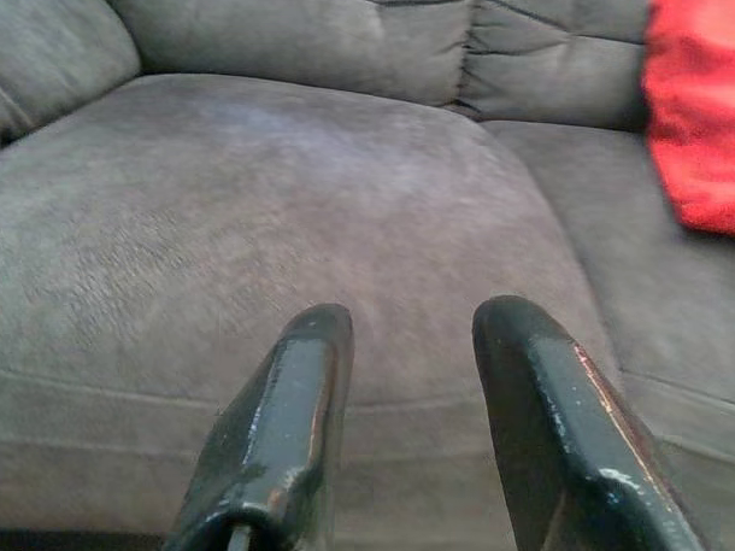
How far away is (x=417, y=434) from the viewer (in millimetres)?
314

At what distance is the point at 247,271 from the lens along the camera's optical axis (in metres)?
0.307

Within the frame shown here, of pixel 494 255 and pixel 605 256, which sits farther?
pixel 605 256

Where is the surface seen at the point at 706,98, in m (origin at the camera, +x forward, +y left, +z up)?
(0.524, -0.372, 0.194)

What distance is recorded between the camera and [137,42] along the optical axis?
61.5 centimetres

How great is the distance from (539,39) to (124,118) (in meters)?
0.570

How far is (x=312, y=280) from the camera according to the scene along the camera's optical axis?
12.33 inches

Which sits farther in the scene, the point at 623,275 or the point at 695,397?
the point at 623,275

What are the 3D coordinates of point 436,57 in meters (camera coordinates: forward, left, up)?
(0.684, -0.098, 0.310)

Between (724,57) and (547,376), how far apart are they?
0.662 metres

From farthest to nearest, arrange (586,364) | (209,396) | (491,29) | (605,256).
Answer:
(491,29)
(605,256)
(209,396)
(586,364)

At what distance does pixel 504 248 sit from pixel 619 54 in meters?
0.517

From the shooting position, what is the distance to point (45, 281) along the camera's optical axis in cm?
28.3

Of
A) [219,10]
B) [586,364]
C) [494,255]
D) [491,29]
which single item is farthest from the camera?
[491,29]

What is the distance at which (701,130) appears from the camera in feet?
1.676

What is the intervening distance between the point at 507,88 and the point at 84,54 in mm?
543

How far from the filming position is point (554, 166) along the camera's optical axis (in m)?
0.537

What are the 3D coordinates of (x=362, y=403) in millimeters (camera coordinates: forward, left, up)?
(302, 3, -79)

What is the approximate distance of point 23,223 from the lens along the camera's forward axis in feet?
1.002

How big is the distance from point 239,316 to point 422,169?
0.217m

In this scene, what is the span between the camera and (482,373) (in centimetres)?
9.6

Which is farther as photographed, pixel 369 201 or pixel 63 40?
pixel 63 40

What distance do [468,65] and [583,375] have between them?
72.5 centimetres
